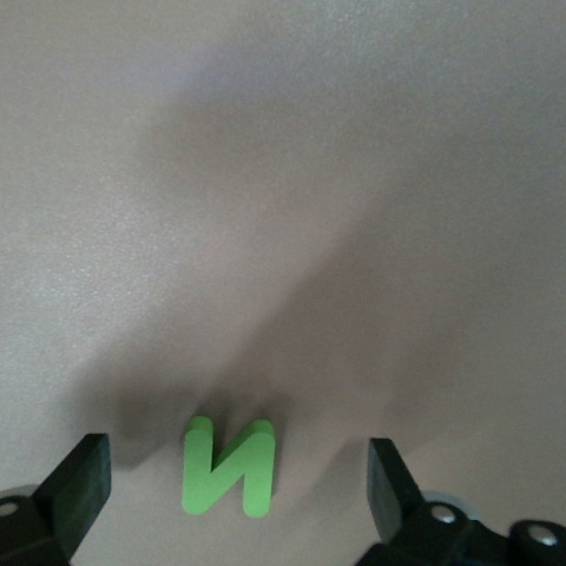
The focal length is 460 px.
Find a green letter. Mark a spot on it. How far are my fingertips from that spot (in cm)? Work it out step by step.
Where the fingertips would meet: pixel (239, 461), depth ≈ 16.4 cm
Green letter: pixel (247, 456), depth ≈ 15.0 cm
Forward = object depth - fingertip depth = 15.0 - 16.4 = -1.4 cm
Right of the fingertips ≈ 0.3 cm
Down from the fingertips ≈ -0.7 cm
Straight-line distance = √(forward² + right² + down²) = √((-1.4)² + 0.3² + (-0.7)²) = 1.6 cm
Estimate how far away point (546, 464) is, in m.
0.163
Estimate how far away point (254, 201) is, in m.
0.141
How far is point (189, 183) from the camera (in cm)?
14.0
